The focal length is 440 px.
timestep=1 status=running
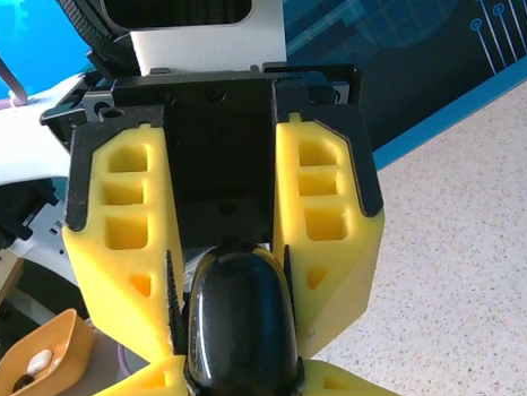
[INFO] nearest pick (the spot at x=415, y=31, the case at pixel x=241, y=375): The case at pixel x=241, y=375
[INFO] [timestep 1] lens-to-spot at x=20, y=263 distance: 65 in
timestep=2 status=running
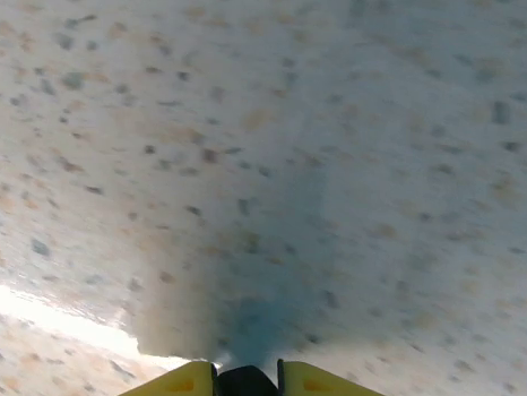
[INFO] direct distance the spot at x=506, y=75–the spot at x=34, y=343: 5 in
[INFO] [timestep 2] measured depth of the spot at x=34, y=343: 4 in
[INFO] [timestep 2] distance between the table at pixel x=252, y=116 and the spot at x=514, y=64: 2 in
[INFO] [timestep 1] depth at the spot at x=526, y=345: 17 in
